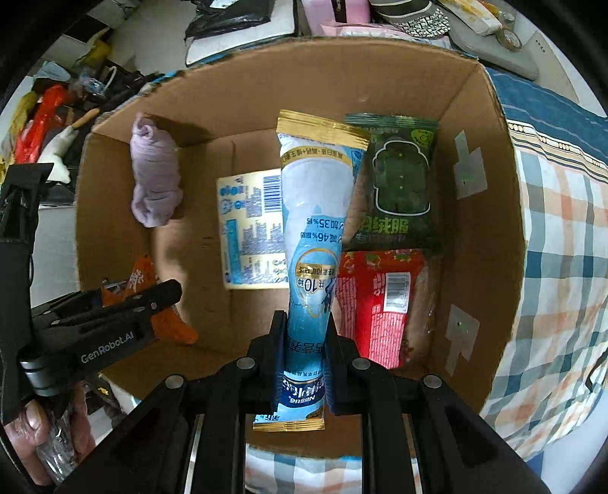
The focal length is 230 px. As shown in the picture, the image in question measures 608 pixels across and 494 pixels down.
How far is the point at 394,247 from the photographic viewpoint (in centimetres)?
16.6

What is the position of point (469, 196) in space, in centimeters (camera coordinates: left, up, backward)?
(-12.0, 4.4, -13.3)

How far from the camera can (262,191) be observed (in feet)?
0.567

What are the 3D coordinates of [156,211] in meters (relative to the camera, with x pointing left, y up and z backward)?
(0.150, 0.047, -0.204)

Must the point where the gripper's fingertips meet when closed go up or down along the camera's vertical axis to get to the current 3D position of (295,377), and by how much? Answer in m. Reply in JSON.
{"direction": "down", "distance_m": 0.019}

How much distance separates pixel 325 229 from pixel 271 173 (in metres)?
0.105

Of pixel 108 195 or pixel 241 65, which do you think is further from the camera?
pixel 108 195

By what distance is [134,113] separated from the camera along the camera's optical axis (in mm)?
137

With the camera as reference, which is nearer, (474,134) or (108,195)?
(474,134)

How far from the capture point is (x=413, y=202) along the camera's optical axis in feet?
0.476

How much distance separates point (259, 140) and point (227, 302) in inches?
6.65

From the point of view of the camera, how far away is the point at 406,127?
15.5 cm

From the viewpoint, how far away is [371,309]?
164mm

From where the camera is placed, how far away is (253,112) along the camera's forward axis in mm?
175

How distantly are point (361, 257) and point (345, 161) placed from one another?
9.8 cm

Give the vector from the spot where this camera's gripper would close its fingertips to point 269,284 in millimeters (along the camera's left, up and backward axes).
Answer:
(26, 16, -52)

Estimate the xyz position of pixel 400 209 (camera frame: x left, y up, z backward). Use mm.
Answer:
(-67, 33, -148)

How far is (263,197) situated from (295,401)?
0.140 meters

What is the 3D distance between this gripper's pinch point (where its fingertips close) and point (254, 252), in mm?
75

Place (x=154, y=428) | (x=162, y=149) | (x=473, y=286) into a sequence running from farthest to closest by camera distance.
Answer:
(x=162, y=149) > (x=473, y=286) > (x=154, y=428)

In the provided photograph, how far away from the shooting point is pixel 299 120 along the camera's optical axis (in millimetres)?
85

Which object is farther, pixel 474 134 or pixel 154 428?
pixel 474 134

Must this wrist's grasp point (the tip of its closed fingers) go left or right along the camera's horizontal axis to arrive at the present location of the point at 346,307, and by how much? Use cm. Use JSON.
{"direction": "right", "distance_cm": 3.1}

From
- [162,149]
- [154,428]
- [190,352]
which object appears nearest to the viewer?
[154,428]

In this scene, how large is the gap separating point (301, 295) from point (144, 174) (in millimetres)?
197

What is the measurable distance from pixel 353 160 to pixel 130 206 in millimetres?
255

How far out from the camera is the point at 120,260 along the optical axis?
0.206 meters
